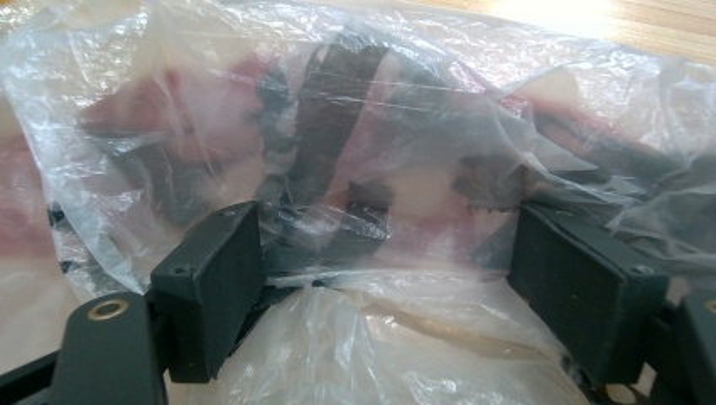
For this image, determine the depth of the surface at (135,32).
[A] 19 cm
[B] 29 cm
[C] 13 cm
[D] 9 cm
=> [D]
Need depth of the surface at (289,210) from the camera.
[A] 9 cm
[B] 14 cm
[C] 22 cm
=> [A]
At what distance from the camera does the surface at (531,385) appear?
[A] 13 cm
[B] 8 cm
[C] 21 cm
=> [B]
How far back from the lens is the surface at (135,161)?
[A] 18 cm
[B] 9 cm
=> [B]
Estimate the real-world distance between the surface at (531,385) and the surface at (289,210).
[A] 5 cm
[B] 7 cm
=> [B]
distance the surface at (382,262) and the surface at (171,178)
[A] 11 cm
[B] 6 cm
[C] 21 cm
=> [B]
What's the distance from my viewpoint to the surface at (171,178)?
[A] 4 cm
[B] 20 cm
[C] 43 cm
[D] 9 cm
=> [D]
